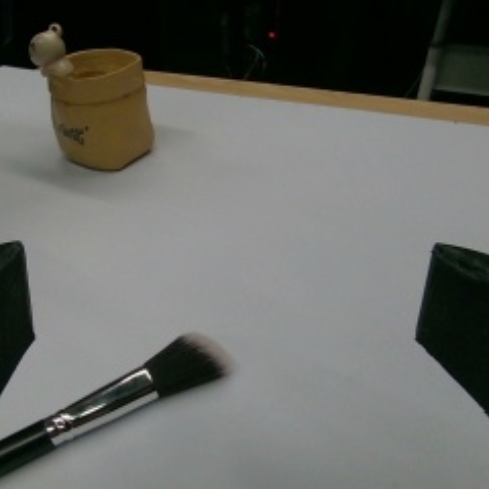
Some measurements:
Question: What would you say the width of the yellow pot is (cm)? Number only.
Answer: 7.7

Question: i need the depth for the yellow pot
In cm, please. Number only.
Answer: 32.6

